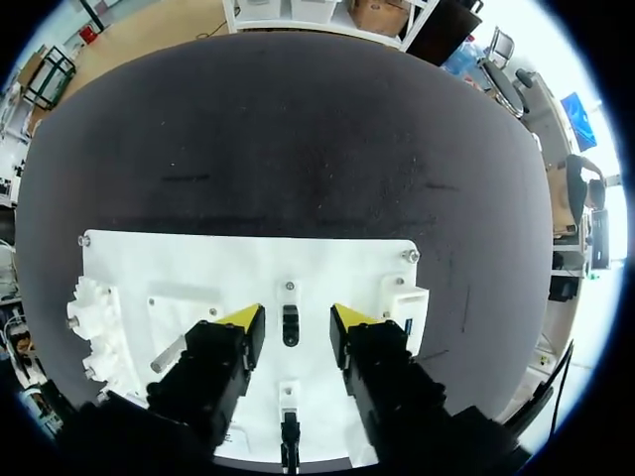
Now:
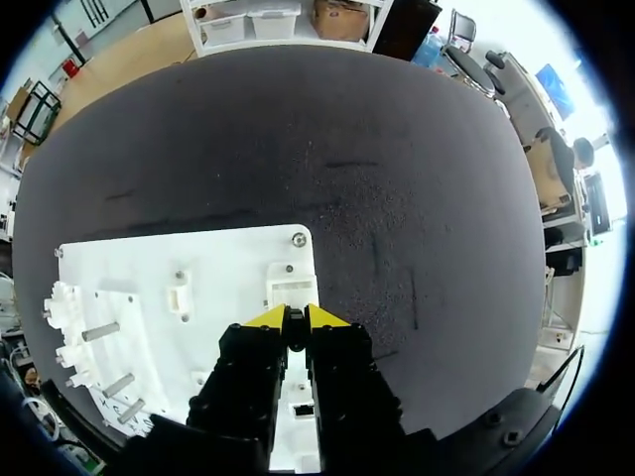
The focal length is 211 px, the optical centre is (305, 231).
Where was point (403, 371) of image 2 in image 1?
[446, 368]
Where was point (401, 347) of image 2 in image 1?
[450, 348]
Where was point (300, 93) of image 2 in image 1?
[400, 103]
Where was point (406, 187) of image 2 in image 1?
[474, 214]
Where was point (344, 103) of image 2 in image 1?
[436, 124]
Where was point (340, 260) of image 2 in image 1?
[428, 274]
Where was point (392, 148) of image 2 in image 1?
[468, 176]
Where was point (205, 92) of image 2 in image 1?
[299, 71]
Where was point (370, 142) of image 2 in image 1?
[454, 168]
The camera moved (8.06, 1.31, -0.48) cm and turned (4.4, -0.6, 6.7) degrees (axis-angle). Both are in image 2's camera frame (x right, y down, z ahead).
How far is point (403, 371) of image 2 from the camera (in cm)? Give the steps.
Match in image 1: (446, 368)
Lens distortion: too large to triangulate
Depth ≈ 14.1 cm
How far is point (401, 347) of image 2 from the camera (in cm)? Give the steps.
Match in image 1: (450, 348)
Lens distortion: too large to triangulate
Depth ≈ 14.4 cm
